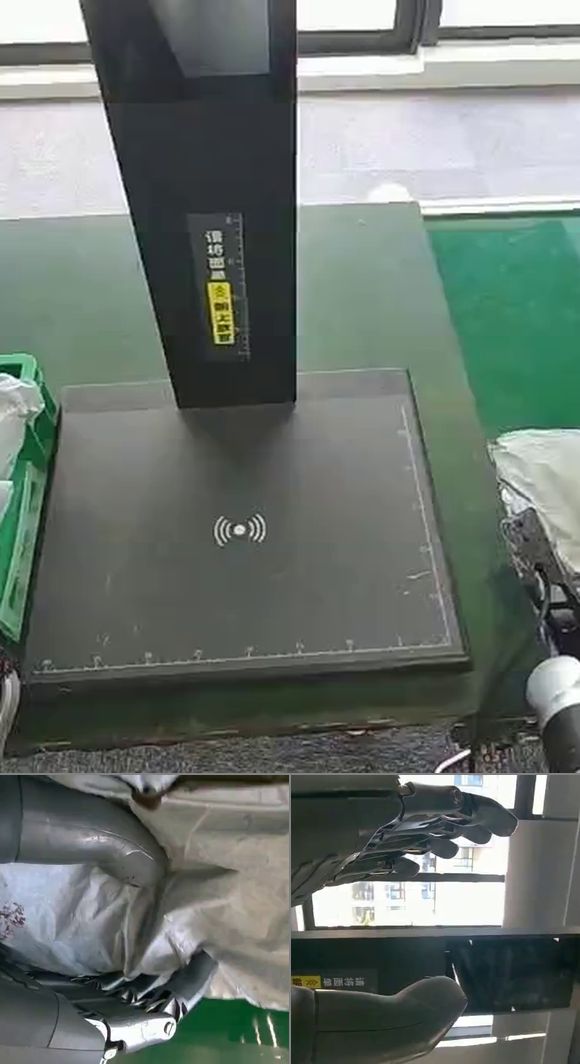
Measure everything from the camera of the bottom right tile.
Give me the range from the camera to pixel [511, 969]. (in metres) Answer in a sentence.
The depth of pixel [511, 969] is 0.397 metres.
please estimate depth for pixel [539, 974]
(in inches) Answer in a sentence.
From where the picture was taken, pixel [539, 974] is about 16.0 inches away.
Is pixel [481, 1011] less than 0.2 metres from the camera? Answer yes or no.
No
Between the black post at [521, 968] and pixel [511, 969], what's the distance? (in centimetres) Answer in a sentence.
Taking depth into account, the black post at [521, 968] and pixel [511, 969] are 1.7 centimetres apart.
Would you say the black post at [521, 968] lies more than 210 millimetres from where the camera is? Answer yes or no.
Yes
